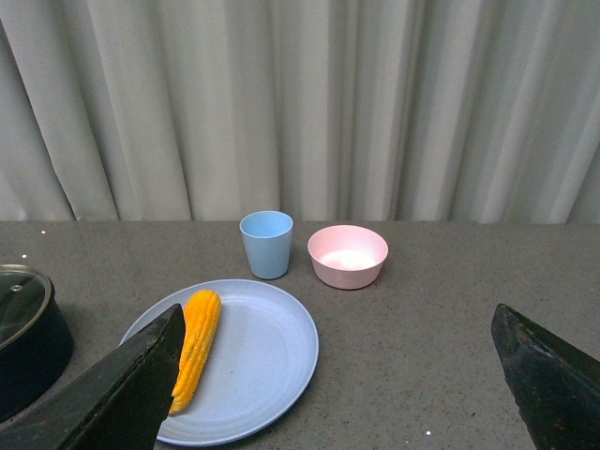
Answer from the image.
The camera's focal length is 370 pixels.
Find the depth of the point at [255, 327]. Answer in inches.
~18.5 inches
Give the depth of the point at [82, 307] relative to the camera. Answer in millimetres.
~510 millimetres
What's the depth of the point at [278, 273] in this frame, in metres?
~0.559 metres
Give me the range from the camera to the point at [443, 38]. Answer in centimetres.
~57.1 centimetres
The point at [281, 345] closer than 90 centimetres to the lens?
yes
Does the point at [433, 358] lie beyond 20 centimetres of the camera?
yes
